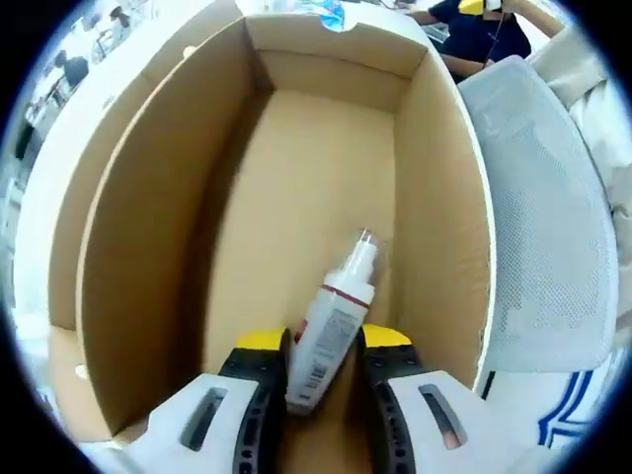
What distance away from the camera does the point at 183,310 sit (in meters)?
0.116

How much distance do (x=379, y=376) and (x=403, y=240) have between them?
92mm

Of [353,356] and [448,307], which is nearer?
[448,307]

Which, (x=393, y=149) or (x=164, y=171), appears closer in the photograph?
(x=164, y=171)

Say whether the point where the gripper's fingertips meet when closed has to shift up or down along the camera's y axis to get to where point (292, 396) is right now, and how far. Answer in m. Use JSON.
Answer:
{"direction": "down", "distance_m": 0.037}

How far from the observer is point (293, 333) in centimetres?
12.4

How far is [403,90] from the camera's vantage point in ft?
0.496

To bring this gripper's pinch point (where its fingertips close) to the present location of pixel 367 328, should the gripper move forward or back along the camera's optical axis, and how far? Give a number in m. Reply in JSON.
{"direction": "back", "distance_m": 0.022}

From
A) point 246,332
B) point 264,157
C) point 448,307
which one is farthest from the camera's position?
point 264,157

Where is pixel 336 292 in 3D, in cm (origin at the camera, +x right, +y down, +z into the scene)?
(0.6, 3.0, 10.5)

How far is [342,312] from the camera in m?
0.103

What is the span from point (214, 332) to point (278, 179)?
11.9cm

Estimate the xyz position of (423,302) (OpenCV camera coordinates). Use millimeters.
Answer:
(52, 36, 97)

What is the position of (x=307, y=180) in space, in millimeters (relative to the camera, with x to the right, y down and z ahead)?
(-12, -41, 151)

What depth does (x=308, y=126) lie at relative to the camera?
0.163 metres

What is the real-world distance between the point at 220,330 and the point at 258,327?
27 mm

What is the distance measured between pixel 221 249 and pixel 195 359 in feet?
0.281

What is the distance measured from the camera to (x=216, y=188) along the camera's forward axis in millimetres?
140

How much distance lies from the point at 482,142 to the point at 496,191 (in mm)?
86

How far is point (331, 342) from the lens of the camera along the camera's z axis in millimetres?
98

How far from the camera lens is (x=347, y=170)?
0.159 meters

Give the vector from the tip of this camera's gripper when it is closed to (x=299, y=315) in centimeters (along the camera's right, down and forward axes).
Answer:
(-1.3, 0.2, 0.3)

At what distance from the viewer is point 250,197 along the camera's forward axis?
0.142 meters

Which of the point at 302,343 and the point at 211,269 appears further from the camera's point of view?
the point at 211,269

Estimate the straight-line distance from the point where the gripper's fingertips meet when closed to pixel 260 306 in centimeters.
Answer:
3.9

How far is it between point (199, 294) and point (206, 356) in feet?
0.149

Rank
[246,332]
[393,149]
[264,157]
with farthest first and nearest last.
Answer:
1. [393,149]
2. [264,157]
3. [246,332]
